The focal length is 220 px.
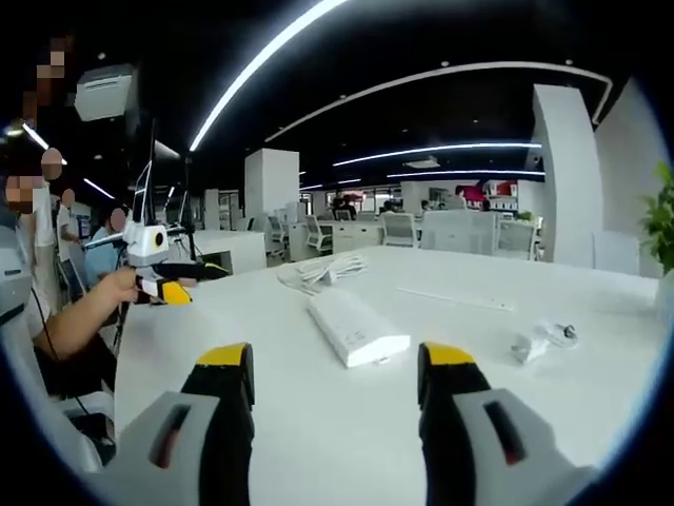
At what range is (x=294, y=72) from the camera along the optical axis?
209.6 centimetres

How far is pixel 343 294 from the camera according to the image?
0.428 meters

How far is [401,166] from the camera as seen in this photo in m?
4.557

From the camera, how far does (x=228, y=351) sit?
0.300 ft

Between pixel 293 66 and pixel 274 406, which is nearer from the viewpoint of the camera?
pixel 274 406

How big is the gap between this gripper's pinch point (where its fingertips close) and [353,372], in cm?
14.2

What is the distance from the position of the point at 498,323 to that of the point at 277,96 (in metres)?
3.593

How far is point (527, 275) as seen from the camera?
21.07 inches

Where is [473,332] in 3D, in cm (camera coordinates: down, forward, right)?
(13.0, 29.2, 22.0)

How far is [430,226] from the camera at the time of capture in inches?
49.39

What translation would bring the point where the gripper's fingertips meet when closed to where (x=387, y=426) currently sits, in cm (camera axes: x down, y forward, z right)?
(10.3, 2.4, 3.5)

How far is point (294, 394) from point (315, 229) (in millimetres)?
3538

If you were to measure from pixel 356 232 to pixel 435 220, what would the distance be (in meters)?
1.820

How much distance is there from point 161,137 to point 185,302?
4907 mm

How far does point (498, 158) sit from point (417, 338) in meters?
5.379

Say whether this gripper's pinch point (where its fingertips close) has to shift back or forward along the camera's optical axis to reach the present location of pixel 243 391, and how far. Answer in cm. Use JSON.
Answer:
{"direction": "back", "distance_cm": 5.9}

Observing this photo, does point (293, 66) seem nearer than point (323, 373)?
No

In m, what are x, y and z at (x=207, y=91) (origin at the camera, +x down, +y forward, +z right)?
(-2.235, 2.099, -1.783)

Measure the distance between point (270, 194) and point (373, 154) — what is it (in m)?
2.435

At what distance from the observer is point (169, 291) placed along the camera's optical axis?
0.813 feet

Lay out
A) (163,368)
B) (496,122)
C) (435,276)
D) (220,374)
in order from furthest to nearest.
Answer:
1. (496,122)
2. (435,276)
3. (163,368)
4. (220,374)

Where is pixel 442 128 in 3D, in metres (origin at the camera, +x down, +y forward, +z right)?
(-2.299, 3.327, 1.979)

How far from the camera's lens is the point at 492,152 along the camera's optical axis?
364.4 centimetres

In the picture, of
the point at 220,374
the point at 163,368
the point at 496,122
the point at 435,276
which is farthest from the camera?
the point at 496,122

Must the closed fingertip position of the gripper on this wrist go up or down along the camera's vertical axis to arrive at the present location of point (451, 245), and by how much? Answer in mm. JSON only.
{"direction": "up", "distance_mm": 95}

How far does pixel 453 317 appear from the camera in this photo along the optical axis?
0.354 m

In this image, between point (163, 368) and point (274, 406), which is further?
point (163, 368)
